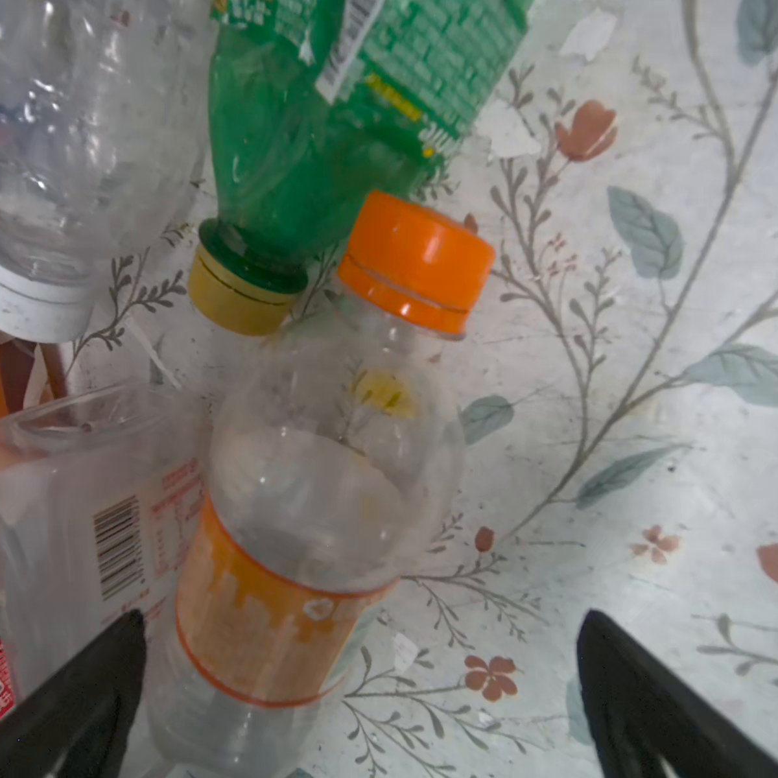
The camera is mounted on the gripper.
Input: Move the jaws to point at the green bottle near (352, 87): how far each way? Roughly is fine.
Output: left: 0 mm / up: 98 mm
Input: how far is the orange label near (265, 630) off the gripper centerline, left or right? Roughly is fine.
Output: left: 20 mm
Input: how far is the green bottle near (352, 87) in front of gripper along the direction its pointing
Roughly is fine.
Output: about 30 mm
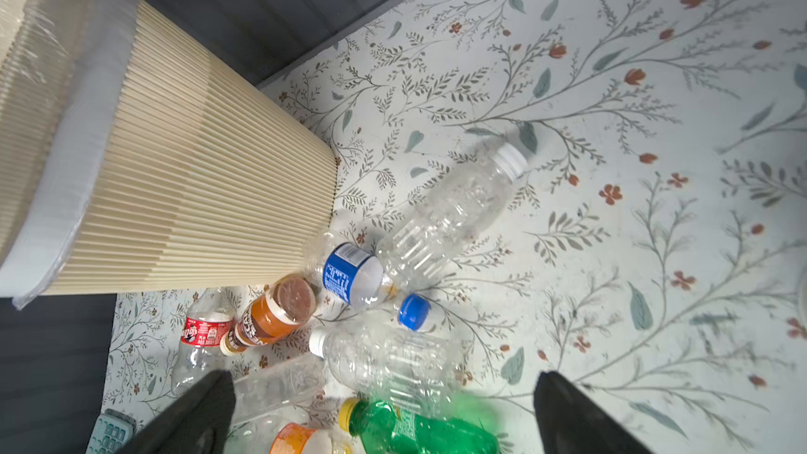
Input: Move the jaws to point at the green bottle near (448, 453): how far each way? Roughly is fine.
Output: right: 55 mm / down: 197 mm
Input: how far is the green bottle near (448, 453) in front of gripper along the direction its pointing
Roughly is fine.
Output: about 83 mm
